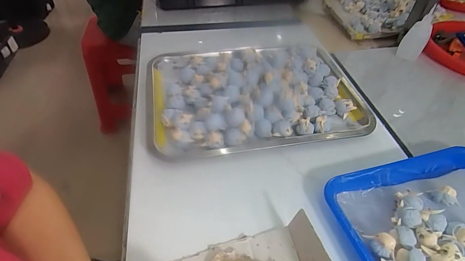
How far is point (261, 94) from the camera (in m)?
0.447
